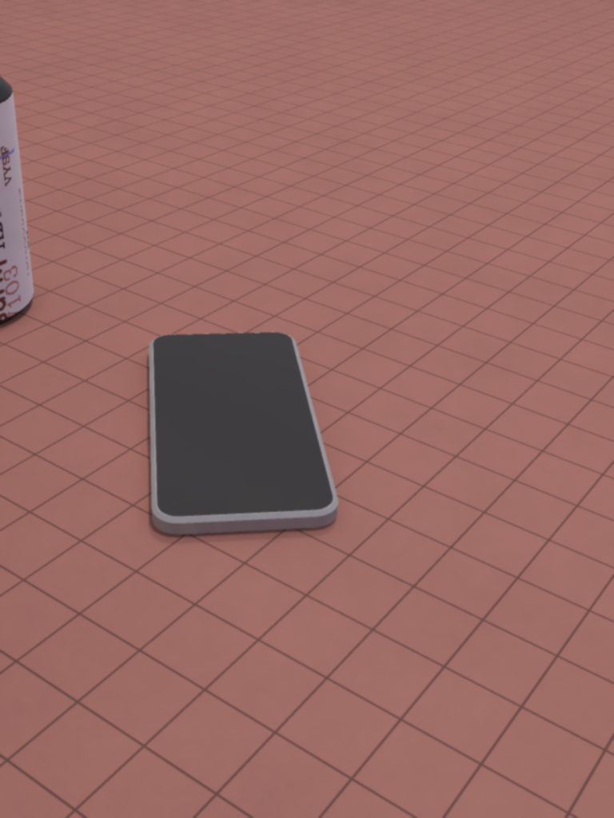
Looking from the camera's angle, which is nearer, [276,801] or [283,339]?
[276,801]

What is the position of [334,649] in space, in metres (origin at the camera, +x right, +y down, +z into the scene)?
(0.009, 0.076, 0.327)

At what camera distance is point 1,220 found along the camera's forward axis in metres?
0.474

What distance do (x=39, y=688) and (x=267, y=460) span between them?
129mm

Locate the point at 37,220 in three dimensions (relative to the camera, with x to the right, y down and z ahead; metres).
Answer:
(-0.161, -0.113, 0.615)

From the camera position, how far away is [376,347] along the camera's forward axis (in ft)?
1.637

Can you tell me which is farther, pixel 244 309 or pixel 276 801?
pixel 244 309

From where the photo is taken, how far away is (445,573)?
0.361 meters

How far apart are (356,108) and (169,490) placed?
1.809ft

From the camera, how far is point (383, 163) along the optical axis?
0.733 m

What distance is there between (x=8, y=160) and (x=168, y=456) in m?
0.170

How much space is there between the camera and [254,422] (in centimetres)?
42.3

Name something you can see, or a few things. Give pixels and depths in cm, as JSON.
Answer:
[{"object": "phone", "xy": [234, 436], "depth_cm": 41.3}]

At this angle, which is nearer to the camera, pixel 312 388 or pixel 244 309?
pixel 312 388

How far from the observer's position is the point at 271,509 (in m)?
0.374

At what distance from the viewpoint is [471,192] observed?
691 mm

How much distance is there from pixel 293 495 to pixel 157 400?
8.6 cm

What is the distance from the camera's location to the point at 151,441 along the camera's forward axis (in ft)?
1.344
